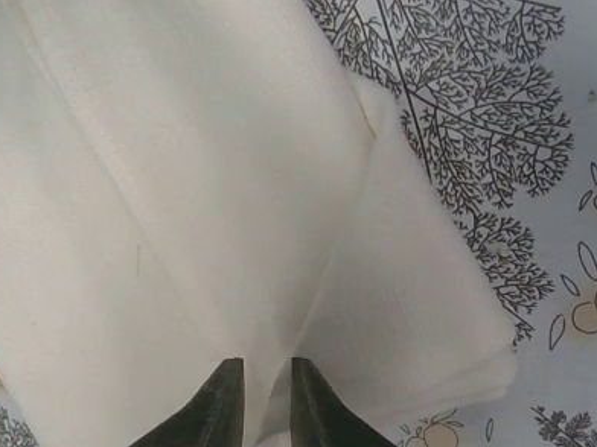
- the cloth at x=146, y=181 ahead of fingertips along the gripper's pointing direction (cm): 6
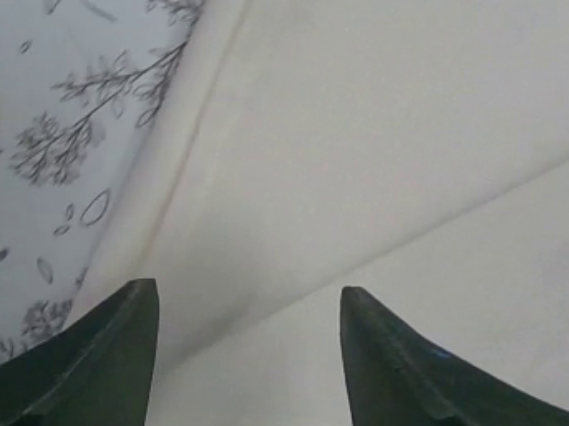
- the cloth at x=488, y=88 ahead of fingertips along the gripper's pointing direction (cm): 8
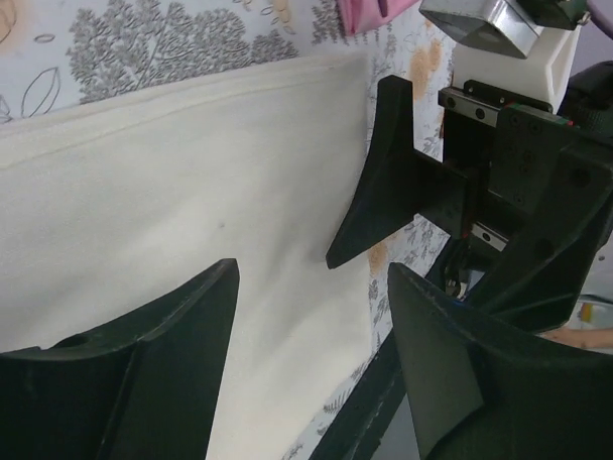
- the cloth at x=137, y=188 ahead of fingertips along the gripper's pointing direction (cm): 3
